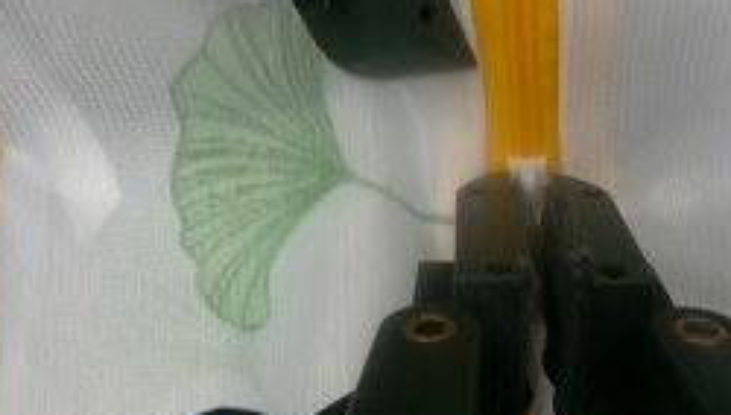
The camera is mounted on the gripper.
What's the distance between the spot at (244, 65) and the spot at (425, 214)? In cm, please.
I get 4.6 centimeters.
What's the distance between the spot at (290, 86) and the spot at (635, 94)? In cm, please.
I get 6.2 centimeters.
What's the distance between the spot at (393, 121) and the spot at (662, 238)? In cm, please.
I get 5.2 centimeters.
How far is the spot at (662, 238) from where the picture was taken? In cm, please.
I'd say 10.6 centimeters.
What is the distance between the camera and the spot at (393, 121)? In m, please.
Approximately 0.104 meters.
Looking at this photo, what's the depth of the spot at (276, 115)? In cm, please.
The spot at (276, 115) sits about 11.6 centimeters away.
